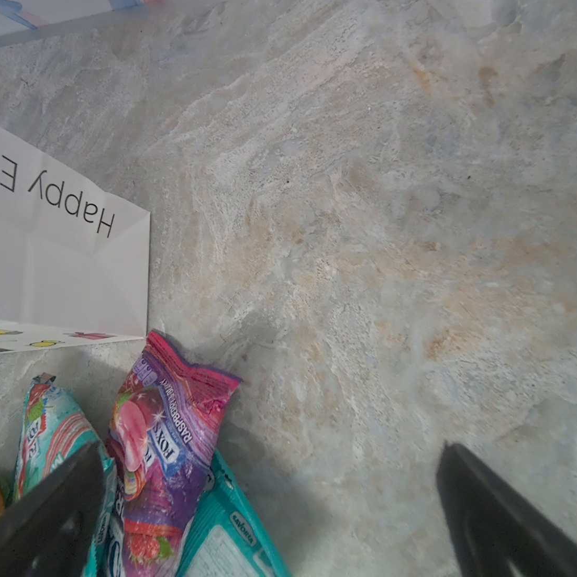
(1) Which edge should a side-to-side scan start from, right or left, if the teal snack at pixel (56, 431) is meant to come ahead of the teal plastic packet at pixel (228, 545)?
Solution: left
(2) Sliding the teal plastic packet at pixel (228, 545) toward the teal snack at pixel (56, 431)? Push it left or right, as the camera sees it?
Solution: left
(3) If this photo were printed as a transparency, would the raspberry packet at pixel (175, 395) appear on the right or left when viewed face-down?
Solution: right
